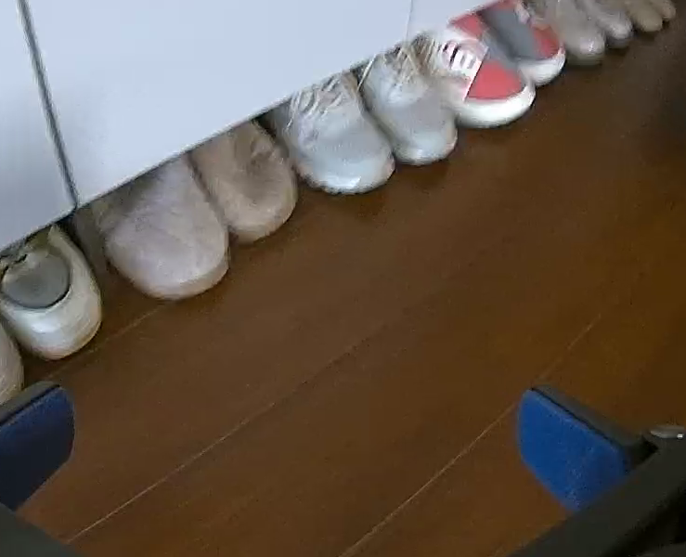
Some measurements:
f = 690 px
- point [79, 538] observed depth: 0.53 metres.
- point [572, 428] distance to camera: 0.12 metres.
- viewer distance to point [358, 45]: 0.68 metres.
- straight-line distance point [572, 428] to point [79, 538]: 0.52 metres.
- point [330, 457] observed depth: 0.59 metres.
